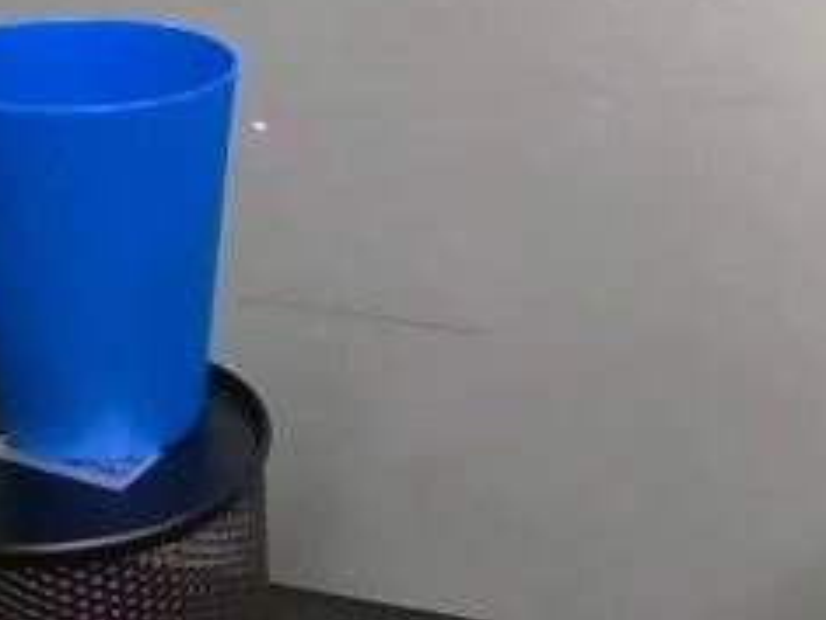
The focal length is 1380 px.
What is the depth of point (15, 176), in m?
0.252
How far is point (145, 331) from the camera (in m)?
0.275
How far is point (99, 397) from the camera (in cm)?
27.9
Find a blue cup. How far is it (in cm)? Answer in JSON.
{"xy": [75, 131], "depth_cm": 24.7}
